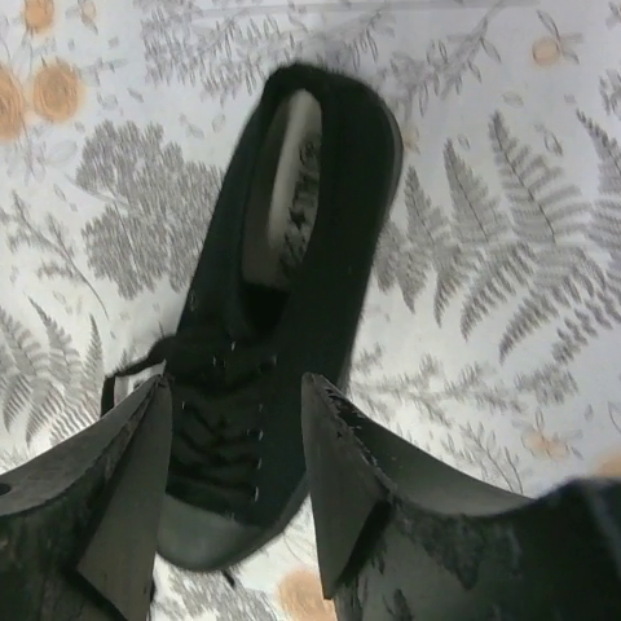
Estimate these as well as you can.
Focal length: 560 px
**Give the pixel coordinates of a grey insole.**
<293, 181>

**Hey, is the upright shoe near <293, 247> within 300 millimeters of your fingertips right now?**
Yes.

